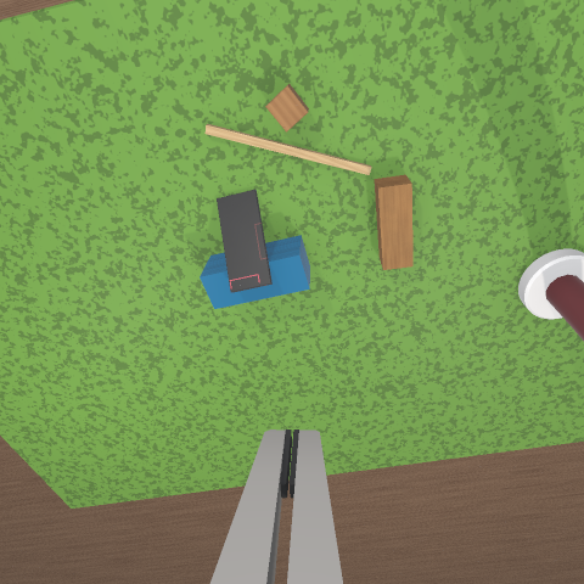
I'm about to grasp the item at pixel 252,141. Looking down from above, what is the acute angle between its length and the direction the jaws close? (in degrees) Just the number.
14
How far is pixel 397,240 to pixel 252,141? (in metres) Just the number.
0.18
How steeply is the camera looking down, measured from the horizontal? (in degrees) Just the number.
58
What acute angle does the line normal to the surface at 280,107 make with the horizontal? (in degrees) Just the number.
90
